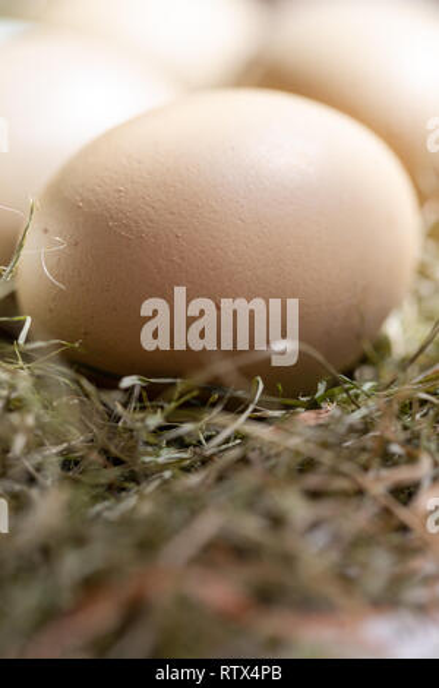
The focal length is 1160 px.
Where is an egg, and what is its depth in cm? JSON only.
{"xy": [223, 242], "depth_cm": 15.9}
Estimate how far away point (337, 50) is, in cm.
20.2
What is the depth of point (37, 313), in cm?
16.6
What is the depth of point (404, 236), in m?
0.17
